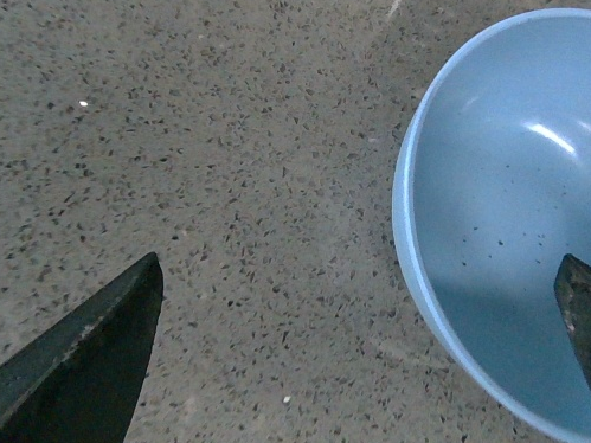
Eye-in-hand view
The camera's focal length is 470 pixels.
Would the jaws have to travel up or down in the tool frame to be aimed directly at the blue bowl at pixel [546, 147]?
It's down.
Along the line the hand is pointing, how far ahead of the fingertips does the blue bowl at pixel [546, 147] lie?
I'd say 100 millimeters.
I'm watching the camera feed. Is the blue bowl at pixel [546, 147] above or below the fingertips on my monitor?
In the photo, the blue bowl at pixel [546, 147] is above the fingertips.
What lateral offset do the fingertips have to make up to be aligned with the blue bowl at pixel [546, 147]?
Approximately 91 millimeters to the right.
